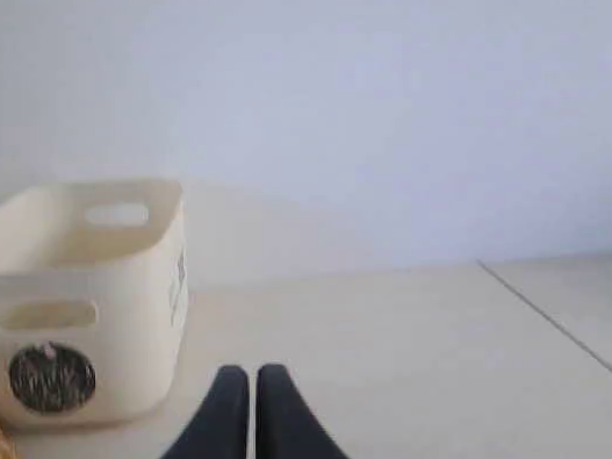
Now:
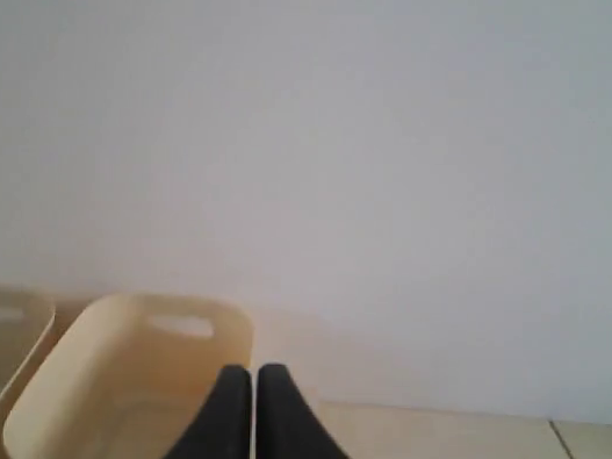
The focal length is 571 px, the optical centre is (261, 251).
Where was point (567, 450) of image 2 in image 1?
[498, 280]
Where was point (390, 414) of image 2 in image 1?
[333, 283]
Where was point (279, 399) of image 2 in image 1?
on the gripper
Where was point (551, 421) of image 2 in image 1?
[481, 265]
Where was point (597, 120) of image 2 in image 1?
out of view
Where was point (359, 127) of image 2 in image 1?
out of view
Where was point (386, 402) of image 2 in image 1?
[326, 270]
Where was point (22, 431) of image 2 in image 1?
out of view
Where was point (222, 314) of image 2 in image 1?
[153, 192]
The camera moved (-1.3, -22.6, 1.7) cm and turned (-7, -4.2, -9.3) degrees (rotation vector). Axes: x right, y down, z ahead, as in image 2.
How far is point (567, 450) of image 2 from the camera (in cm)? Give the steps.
In image 1: (498, 280)
Lens distortion: small
With the camera's turn undone = (498, 280) rotated by (7, 4.2, 9.3) degrees = (545, 253)
Shift in y = 253 - 450 = -197 px
Pixels from centre = 253 - 251 = 2 px
Depth = (focal length · move down - pixels from centre · move ahead) / shift = (571 · (-22.6) - 2 · 1.7) / (-197) = (-12904.6 - 3.4) / (-197) = -12908 / (-197) = 65.5 cm
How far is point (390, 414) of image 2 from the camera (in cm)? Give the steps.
In image 1: (333, 283)
Lens distortion: small
With the camera's turn undone = (333, 283) rotated by (7, 4.2, 9.3) degrees = (375, 228)
Shift in y = 228 - 414 = -186 px
Pixels from centre = 228 - 251 = -23 px
Depth = (focal length · move down - pixels from centre · move ahead) / shift = (571 · (-22.6) - (-23) · 1.7) / (-186) = (-12904.6 - (-39.1)) / (-186) = -12865.5 / (-186) = 69.2 cm
